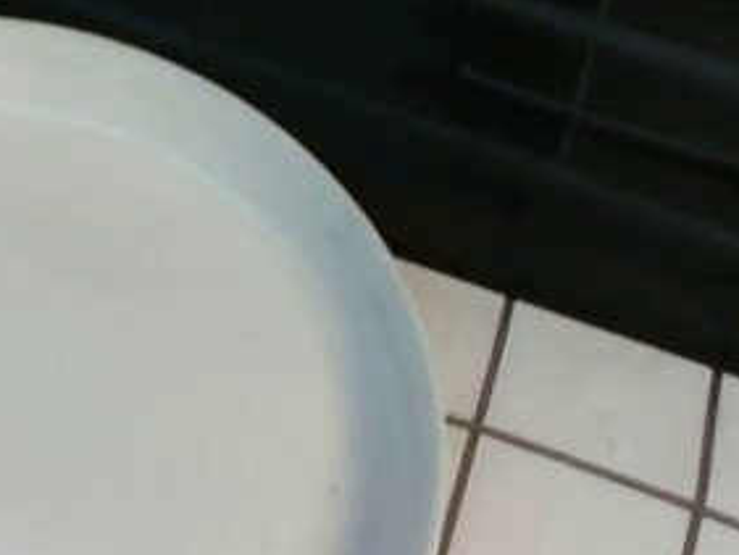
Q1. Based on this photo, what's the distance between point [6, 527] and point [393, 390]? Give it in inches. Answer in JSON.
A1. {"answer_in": 3.2}

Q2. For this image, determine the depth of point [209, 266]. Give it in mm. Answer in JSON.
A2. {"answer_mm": 338}

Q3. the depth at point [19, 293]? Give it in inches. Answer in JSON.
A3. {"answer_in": 12.8}

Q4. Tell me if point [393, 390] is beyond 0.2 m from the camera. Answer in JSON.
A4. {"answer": true}

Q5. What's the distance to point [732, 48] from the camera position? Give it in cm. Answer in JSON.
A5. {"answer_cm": 40.6}

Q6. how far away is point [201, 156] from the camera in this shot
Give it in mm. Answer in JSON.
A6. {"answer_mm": 343}

